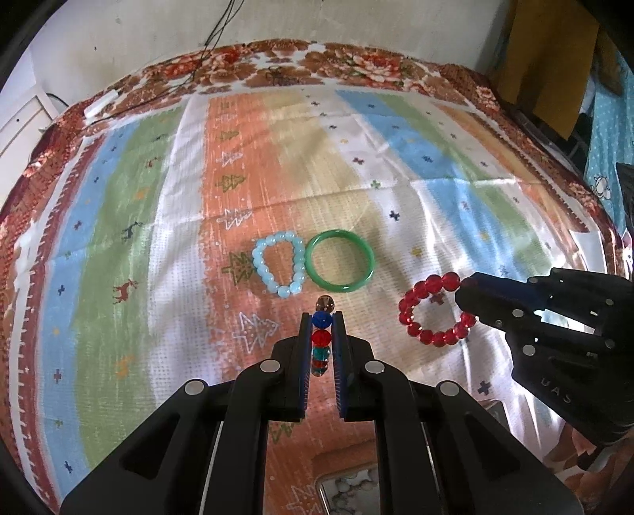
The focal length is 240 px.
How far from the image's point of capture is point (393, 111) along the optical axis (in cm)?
48.8

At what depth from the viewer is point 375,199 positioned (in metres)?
0.303

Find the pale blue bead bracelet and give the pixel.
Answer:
(279, 264)

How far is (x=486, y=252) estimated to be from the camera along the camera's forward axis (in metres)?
0.283

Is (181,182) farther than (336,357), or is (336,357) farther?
(181,182)

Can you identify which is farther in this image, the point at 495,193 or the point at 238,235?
the point at 495,193

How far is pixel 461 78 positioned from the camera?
0.692m

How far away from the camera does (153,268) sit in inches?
8.51

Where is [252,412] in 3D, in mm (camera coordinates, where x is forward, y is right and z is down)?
(56, -19, 41)

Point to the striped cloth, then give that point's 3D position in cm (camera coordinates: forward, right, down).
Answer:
(159, 198), at (27.0, -22.1, -8.6)

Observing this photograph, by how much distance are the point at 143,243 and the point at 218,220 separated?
9.9 cm

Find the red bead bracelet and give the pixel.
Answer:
[434,311]

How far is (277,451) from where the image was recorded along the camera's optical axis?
5.80 inches

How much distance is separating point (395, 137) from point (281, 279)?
360 millimetres

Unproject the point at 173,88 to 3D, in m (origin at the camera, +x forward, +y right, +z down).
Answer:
(0.478, -0.431, -0.505)

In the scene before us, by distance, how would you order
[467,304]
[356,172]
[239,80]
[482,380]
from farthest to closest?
[239,80] → [356,172] → [482,380] → [467,304]

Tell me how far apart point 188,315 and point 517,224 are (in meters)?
0.509

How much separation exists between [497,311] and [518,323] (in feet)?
0.060

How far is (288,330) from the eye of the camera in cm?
20.6

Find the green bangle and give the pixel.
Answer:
(341, 262)

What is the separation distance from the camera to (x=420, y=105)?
0.558 metres
